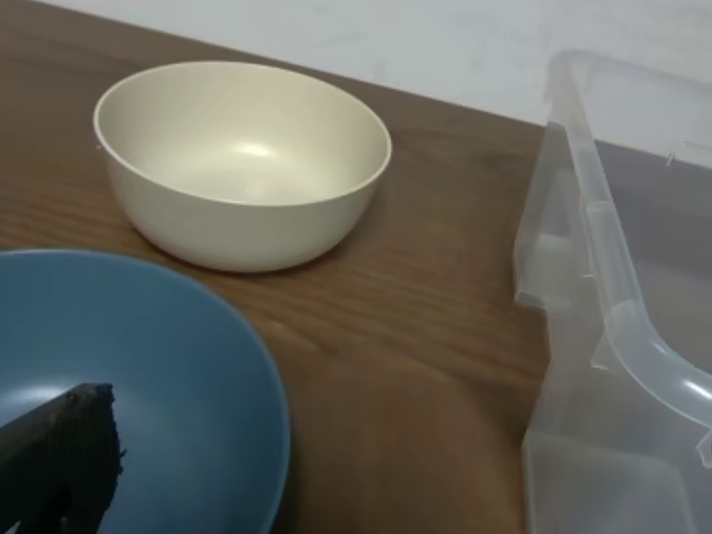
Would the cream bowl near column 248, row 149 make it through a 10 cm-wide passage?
No
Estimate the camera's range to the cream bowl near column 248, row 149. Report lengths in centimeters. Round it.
Depth: 44 cm.
